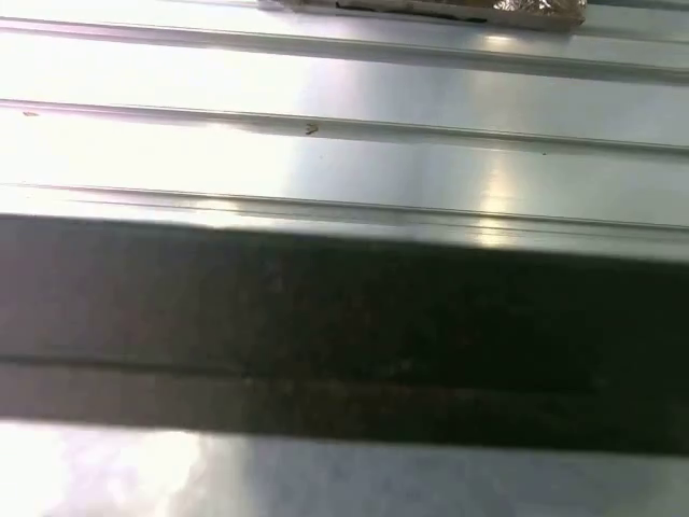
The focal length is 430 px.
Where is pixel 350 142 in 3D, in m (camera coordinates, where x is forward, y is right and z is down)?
(0.205, 0.004, -0.058)

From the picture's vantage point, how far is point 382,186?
200 mm

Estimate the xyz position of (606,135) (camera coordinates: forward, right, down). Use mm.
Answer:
(207, 129, -63)

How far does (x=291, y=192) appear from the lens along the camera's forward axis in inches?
7.83

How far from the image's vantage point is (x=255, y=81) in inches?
8.03

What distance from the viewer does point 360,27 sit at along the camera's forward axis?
20.7 centimetres

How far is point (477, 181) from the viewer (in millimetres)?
201

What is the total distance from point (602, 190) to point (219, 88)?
0.618 ft

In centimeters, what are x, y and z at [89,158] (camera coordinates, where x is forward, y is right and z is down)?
(19.7, -11.7, -4.9)

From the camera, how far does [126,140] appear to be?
200 millimetres

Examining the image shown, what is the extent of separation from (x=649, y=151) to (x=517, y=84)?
73 mm

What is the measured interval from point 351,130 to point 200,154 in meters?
0.07

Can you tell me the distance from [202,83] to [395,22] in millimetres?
98

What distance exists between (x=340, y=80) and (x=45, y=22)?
14.3 cm

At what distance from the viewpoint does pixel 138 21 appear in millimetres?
203

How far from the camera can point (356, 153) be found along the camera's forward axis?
20.3cm

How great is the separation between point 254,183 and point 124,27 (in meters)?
0.10

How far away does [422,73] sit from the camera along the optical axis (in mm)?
207
